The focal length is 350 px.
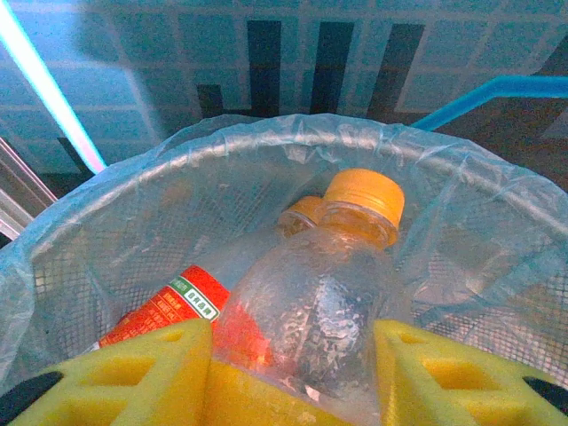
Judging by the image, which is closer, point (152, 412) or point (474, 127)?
point (152, 412)

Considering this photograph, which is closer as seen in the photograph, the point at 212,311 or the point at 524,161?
the point at 212,311

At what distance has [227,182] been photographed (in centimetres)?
17.0

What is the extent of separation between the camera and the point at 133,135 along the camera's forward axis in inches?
10.74

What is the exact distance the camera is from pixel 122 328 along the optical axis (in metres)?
0.13

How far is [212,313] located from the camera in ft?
0.42

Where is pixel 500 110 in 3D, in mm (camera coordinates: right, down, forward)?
(162, -77, 257)

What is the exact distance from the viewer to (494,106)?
254 mm

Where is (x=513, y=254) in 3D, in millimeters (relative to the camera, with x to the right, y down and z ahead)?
(101, 18, 150)

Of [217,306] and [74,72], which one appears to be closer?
[217,306]

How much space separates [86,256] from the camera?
0.14 m

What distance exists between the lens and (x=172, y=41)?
0.683ft

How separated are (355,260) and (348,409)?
4.5 centimetres

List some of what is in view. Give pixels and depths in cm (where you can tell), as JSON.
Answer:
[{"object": "orange cap", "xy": [362, 197], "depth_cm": 12.8}, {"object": "clear bag", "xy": [293, 142]}, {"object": "red-labelled bottle", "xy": [164, 311], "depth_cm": 13.1}]

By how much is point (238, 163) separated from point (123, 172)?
5.1 centimetres

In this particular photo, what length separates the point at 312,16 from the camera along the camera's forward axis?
0.649 feet

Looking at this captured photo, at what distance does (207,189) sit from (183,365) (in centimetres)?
10.7

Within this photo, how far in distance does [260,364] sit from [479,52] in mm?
233
